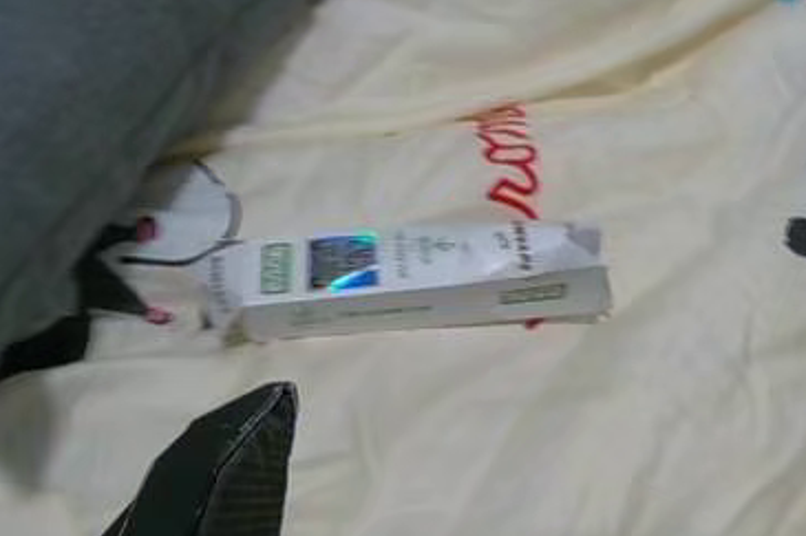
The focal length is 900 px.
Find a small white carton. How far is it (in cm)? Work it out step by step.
Pixel: (405, 279)
Endpoints: (204, 289), (606, 268)
Size in pixels = √((606 - 204)² + (289 - 268)²) = 403 px
Physical size ≈ 14.3 cm
Depth = focal length × physical size / size in pixels = 900 × 14.3 / 403 = 31.9 cm
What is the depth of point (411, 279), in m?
0.31
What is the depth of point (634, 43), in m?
0.44
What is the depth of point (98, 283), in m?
0.34
